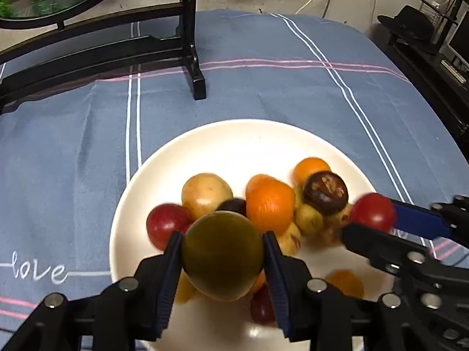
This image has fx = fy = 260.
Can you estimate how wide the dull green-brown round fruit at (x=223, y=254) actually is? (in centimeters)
3.5 centimeters

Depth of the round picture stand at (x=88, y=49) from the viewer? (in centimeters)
28.9 centimeters

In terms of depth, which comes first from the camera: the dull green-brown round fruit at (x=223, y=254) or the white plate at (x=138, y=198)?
the dull green-brown round fruit

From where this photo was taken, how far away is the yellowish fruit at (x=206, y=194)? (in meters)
0.210 meters

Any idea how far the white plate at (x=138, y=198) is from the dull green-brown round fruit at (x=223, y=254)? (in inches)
5.4 inches

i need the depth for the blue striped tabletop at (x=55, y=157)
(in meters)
0.256 meters

